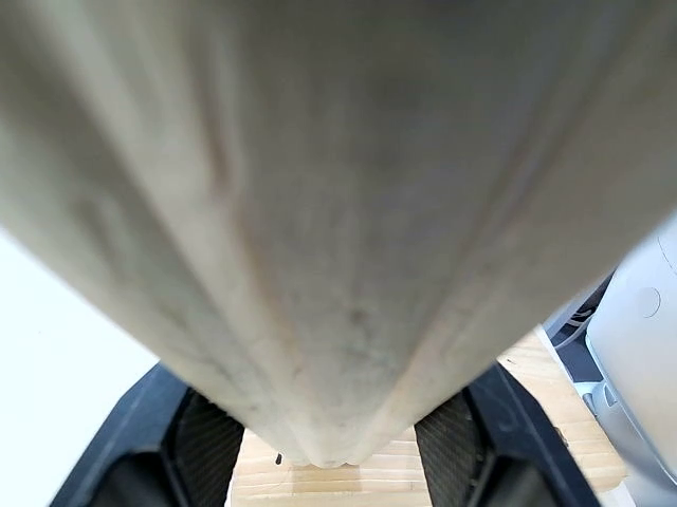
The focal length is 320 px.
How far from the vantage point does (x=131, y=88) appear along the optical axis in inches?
1.31

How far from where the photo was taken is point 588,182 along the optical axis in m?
0.039

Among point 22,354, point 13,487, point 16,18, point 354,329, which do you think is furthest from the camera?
point 22,354

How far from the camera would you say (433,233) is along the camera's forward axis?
4.3 cm

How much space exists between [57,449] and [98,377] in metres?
0.046

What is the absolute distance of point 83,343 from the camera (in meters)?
0.229

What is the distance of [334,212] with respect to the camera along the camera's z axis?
4.1 centimetres

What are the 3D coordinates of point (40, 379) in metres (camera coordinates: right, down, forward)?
(-0.191, 0.066, 0.205)

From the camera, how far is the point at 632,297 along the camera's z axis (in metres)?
0.214

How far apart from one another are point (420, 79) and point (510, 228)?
0.072 feet

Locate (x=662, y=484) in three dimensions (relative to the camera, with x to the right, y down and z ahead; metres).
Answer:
(0.213, 0.137, 0.204)

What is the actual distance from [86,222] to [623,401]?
0.984ft

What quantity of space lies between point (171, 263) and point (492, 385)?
0.196ft

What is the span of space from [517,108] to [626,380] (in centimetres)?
26.6

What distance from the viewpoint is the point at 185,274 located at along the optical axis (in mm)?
44

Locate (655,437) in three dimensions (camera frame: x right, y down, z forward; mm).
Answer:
(195, 99, 194)

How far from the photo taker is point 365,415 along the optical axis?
6.7cm

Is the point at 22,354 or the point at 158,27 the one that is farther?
the point at 22,354

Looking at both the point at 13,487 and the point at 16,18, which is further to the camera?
the point at 13,487

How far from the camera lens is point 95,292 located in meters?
0.047

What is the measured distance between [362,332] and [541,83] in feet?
0.127

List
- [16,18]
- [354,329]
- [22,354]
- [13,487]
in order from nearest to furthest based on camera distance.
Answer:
[16,18]
[354,329]
[13,487]
[22,354]

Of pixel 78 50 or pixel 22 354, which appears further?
pixel 22 354
